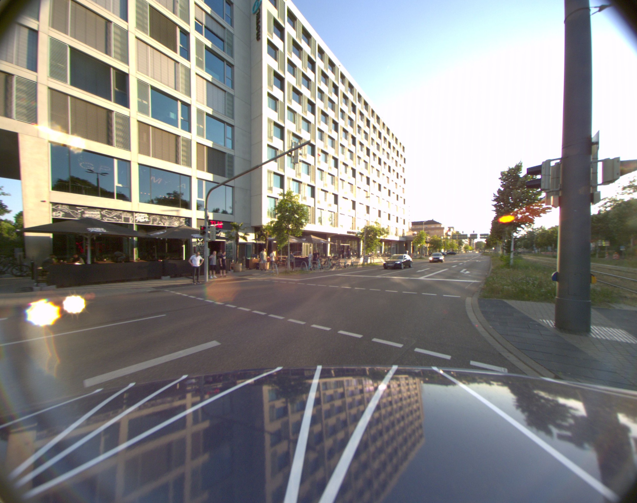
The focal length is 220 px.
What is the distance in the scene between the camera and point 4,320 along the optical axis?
20.3ft

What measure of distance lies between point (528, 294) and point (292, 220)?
1344 cm

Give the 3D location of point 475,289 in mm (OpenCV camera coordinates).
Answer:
(6589, 1509, 9457)

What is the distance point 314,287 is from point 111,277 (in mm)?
10489

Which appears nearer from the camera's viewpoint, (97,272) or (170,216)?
(97,272)

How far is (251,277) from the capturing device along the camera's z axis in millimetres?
15735

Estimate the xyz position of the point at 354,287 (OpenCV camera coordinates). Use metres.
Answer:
(1.67, 1.61, 10.85)

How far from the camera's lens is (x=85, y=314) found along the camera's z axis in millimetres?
6659

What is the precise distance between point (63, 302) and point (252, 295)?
698cm

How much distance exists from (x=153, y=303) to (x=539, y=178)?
37.5 feet

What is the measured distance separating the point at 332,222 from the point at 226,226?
50.3 ft

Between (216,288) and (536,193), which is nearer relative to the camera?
(536,193)

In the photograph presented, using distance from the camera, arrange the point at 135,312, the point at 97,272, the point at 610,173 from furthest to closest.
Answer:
the point at 97,272 → the point at 135,312 → the point at 610,173

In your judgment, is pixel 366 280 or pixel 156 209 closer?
pixel 366 280

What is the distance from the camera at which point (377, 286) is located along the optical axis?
10845 millimetres

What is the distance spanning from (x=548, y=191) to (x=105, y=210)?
22.5 m

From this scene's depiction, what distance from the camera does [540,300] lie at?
7078mm

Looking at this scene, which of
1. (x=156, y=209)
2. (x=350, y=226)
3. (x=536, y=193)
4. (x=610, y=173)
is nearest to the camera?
(x=610, y=173)

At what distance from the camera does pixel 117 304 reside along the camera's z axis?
319 inches

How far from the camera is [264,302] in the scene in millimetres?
7916

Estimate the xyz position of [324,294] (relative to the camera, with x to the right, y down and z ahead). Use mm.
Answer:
(178, 1621, 8901)

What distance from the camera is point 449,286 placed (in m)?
10.4

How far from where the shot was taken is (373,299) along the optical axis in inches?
312
